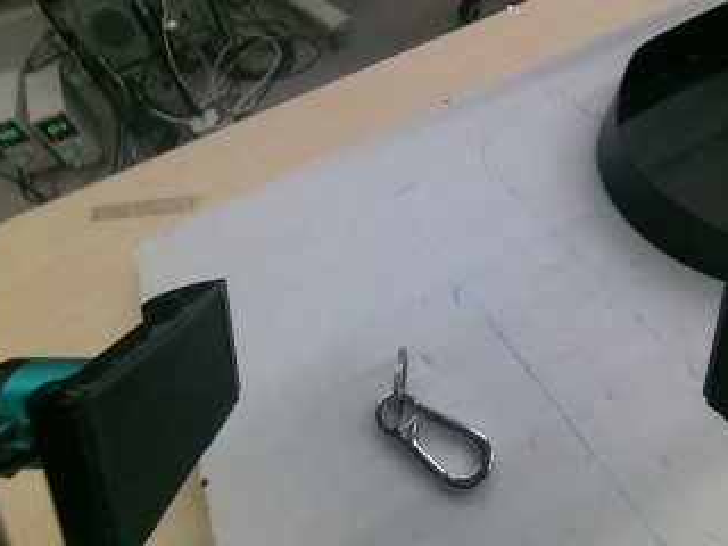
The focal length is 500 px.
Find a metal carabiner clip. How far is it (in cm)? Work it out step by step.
Position in the image: (392, 403)
Opposite edges: (393, 390), (478, 482)
Apparent size = √((478 - 393)² + (482 - 390)²) = 125 px
Real size ≈ 4.7 cm
Depth = focal length × real size / apparent size = 500 × 4.7 / 125 = 18.8 cm
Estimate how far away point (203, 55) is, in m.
1.365
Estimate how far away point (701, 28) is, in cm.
27.6
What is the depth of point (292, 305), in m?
0.229
